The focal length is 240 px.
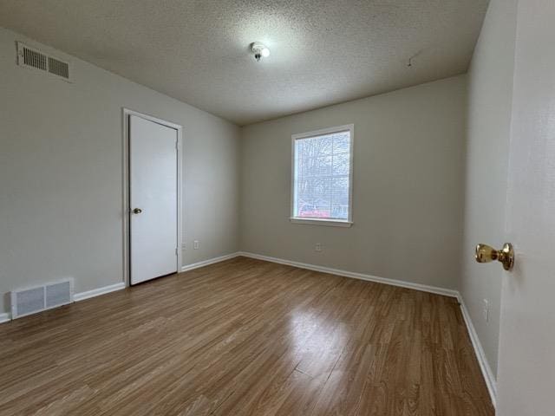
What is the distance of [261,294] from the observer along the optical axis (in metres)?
2.82

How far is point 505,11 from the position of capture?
142 centimetres

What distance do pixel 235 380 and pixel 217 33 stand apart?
272 cm

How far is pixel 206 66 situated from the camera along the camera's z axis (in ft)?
8.63

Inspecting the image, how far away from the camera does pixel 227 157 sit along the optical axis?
14.6 feet

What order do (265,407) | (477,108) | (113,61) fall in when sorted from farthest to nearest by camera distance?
1. (113,61)
2. (477,108)
3. (265,407)

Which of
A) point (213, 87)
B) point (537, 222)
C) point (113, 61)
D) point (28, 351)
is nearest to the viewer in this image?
point (537, 222)

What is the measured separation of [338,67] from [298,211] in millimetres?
2196

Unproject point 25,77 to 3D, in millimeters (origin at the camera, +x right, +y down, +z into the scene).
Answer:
(-2353, -1219, 2207)

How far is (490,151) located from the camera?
5.37 feet

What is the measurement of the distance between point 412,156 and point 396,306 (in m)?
1.83

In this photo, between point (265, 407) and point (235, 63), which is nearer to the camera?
point (265, 407)

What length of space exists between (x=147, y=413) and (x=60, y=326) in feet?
4.88

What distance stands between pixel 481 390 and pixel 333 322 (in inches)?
41.2

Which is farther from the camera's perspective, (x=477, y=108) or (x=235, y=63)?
(x=235, y=63)

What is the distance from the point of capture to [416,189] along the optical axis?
9.78 ft

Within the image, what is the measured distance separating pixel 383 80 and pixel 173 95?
2833 mm

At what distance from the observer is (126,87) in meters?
2.93

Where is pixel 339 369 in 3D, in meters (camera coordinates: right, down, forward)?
(0.41, 1.08, 1.58)

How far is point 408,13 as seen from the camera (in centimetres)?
187

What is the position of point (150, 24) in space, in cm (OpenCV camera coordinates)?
(-109, -157, 202)

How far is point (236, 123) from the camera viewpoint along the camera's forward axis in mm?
4562

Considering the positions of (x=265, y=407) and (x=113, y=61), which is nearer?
(x=265, y=407)
